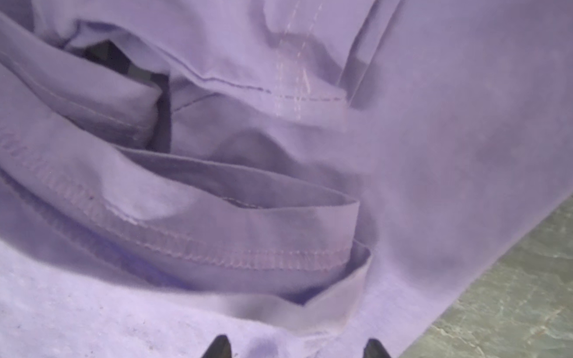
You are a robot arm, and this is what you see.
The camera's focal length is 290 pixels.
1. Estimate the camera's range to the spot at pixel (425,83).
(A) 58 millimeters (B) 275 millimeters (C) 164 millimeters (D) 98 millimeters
D
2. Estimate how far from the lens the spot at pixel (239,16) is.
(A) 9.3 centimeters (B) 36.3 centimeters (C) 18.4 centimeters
A
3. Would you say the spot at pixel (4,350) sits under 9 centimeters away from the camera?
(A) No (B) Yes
A
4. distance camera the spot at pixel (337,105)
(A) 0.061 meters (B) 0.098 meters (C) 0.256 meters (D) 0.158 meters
B
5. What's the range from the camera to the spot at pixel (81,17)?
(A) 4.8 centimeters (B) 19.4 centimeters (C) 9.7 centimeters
C
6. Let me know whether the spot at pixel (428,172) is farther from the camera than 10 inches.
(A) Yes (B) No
B
